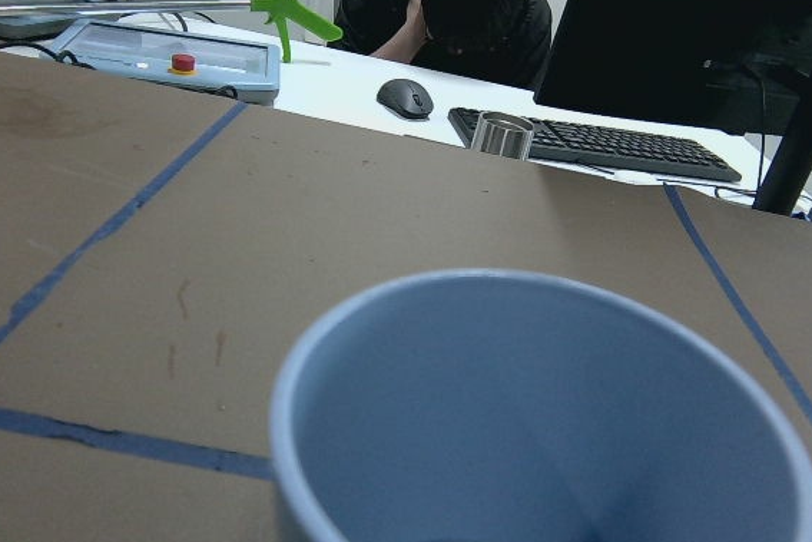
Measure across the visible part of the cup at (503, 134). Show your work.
True span ≈ 5.6 cm
Edge pixels: (475, 129), (531, 140)
Span in the image = √((531 − 475)² + (140 − 129)²) = 57 px
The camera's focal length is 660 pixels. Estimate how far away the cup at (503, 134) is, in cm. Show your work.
Distance = focal length × true span / span in the image = 660 × 5.6 / 57 = 64.8 cm
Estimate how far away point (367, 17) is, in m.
1.417
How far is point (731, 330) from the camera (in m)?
0.422
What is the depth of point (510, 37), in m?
1.378
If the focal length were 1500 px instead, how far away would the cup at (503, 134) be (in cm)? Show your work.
Distance = focal length × true span / span in the image = 1500 × 5.6 / 57 = 147.4 cm
